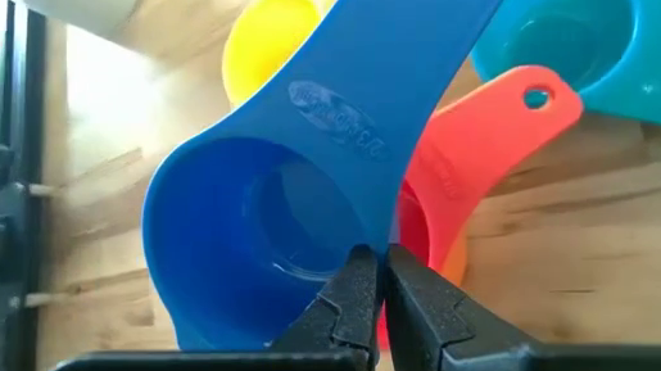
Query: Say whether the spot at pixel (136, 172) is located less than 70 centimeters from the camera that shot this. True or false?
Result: true
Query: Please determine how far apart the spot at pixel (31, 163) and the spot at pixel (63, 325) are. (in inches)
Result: 7 inches
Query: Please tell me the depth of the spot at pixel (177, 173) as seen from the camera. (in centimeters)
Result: 12 centimeters
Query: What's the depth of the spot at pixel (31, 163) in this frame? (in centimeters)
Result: 44 centimeters
